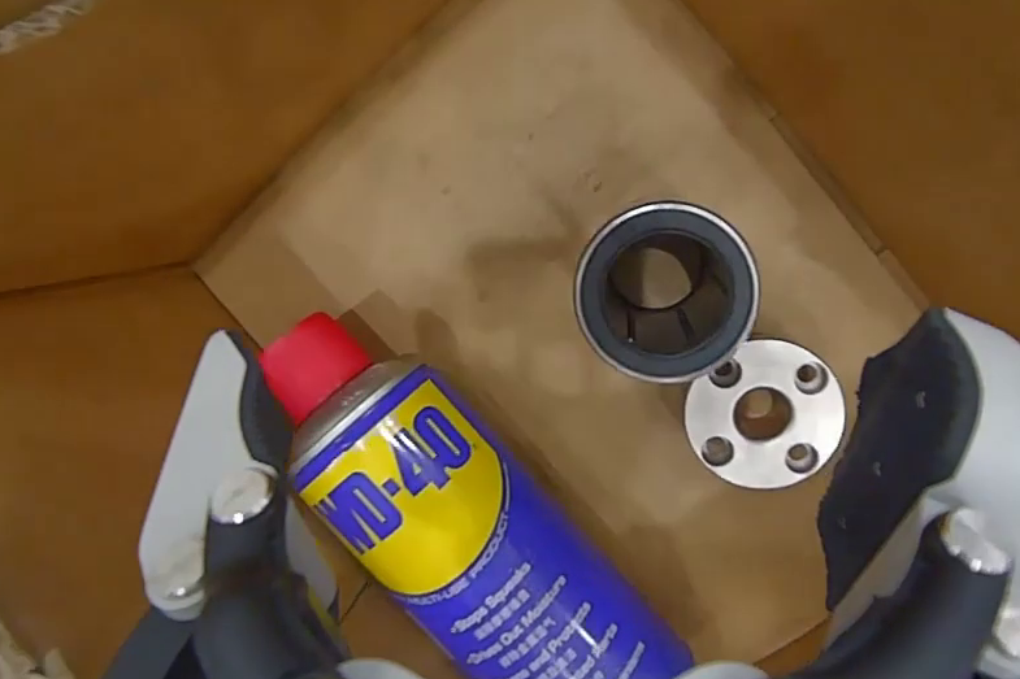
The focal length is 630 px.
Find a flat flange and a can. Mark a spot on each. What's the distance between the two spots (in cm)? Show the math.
Flat flange: pixel (764, 414), depth ≈ 22.7 cm
Can: pixel (467, 526), depth ≈ 20.2 cm
Offset in the image plane ≈ 11.0 cm
Depth offset = 22.7 − 20.2 = 2.5 cm
Straight-line distance = √(offset in the image plane² + depth offset²) = √(11.0² + 2.5²) = 11.3 cm
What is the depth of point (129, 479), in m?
0.18
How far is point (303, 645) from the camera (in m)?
0.07
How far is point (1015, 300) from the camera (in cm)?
16.0
